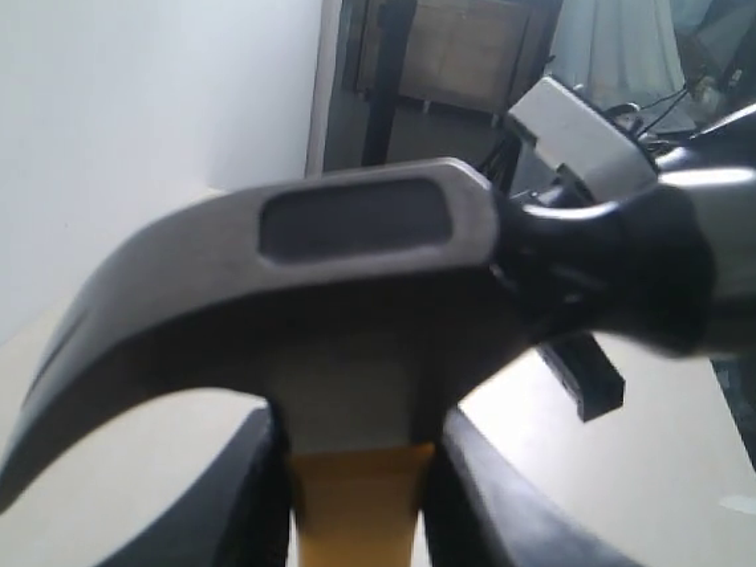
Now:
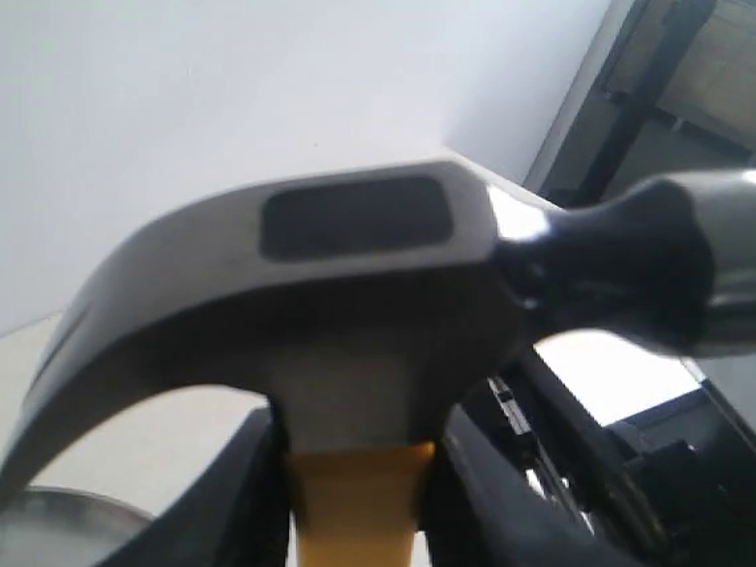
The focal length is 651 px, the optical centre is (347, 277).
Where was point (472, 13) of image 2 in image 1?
[189, 55]
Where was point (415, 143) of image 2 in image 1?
[176, 187]
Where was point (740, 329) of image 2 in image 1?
on the gripper
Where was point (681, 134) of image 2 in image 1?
[431, 114]
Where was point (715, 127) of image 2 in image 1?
[455, 100]
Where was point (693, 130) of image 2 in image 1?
[438, 108]
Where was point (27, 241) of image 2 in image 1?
out of view
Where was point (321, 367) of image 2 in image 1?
moved
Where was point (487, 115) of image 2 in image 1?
[240, 143]
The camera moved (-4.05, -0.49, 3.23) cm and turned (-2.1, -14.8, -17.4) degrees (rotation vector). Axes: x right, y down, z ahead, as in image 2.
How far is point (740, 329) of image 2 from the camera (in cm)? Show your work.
Same point in image 1: it moves with the camera, so can't triangulate
Depth ≈ 7.0 cm
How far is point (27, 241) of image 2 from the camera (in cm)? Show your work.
Same point in image 1: out of view, so can't triangulate
Depth ≈ 46.0 cm
